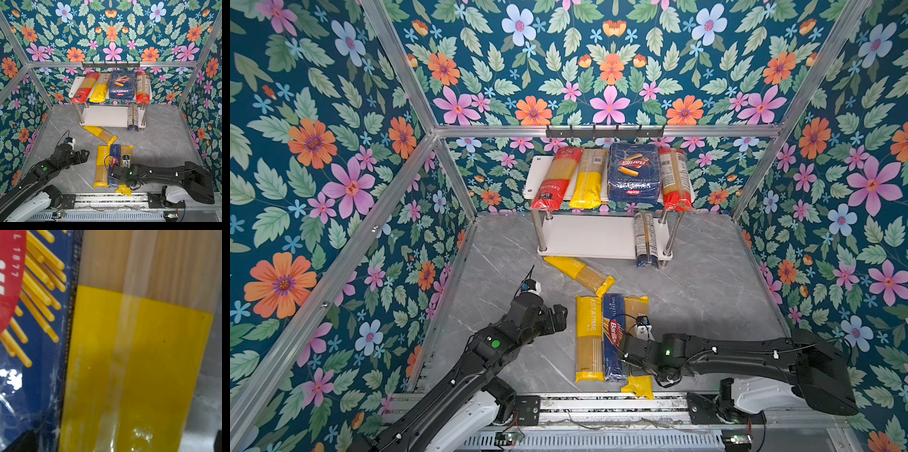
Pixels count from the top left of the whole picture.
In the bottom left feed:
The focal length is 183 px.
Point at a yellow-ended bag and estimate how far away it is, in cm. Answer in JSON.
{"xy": [134, 346], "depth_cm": 8.7}
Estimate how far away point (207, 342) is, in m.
0.12
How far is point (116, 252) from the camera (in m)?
0.08
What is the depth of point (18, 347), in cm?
8.7
